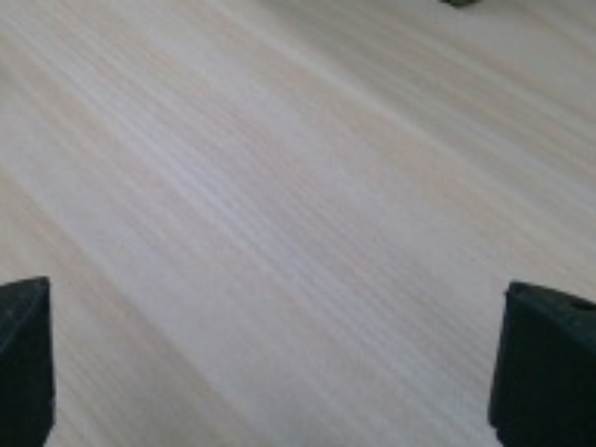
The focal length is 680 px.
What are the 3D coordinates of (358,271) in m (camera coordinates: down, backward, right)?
(0.012, -0.162, 0.014)

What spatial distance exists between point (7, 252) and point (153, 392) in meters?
0.051

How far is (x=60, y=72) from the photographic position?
0.186 metres

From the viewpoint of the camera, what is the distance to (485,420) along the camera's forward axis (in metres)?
0.146

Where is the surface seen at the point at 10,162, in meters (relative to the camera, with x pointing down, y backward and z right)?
(-0.016, -0.169, -0.075)

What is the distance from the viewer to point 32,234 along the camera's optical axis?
0.159 meters

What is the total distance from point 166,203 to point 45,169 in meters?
0.034

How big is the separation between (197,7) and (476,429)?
14.0 centimetres

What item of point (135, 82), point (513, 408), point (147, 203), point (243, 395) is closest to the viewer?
point (513, 408)

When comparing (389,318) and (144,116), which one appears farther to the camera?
(144,116)

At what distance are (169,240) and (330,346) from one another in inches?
1.81

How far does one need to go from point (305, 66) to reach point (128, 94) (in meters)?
0.050

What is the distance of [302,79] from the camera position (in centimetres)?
19.1

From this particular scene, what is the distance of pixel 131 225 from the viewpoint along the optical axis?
0.162m

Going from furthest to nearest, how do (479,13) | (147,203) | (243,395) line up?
(479,13)
(147,203)
(243,395)

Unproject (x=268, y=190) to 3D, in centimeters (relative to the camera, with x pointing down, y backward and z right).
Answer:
(-0.8, -17.1, -0.8)

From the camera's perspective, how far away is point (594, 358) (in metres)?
0.082

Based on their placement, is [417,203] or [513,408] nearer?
[513,408]

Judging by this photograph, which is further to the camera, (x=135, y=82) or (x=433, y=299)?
(x=135, y=82)

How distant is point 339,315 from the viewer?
155 mm

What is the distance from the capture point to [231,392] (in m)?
0.143

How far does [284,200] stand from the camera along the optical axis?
0.170 metres

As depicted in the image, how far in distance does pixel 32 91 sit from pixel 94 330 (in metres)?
0.075
